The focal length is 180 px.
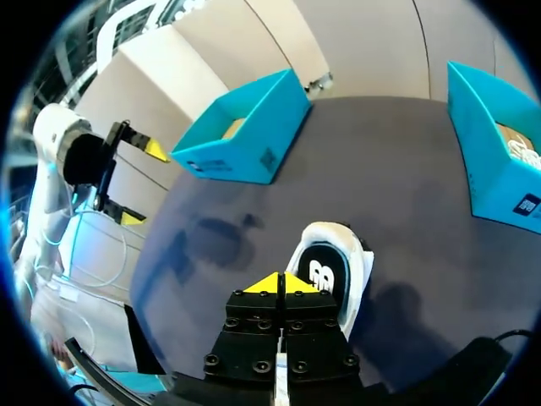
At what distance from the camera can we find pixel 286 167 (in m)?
0.39

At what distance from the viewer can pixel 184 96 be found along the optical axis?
3.940ft

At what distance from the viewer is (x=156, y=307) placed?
0.40m

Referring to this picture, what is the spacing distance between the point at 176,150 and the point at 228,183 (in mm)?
253

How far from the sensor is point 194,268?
385 millimetres

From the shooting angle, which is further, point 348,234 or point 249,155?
point 249,155

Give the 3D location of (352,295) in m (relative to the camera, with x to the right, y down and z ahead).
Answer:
(0.067, 0.083, 0.146)

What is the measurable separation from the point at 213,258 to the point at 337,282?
0.30 metres

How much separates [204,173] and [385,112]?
53.6cm

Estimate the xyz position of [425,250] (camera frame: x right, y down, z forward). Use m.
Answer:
(0.204, 0.061, 0.188)

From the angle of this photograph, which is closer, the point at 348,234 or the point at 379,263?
the point at 348,234

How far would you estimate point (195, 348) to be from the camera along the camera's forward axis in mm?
274

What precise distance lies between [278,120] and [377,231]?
1.011 feet

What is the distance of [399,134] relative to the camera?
0.29 m

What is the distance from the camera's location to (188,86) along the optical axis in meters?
1.21

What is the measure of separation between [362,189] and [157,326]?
2.177 feet

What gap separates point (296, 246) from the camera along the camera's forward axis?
0.29 meters

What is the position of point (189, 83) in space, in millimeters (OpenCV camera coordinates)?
(-884, -1192, 1220)

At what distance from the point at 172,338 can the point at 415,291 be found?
21.85 inches

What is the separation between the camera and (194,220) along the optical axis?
47.7 cm

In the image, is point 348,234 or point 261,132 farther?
point 261,132

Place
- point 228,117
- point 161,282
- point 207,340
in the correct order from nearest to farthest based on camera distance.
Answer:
point 207,340
point 161,282
point 228,117

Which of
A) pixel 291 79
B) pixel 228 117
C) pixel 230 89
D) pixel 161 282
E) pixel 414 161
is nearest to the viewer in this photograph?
pixel 414 161
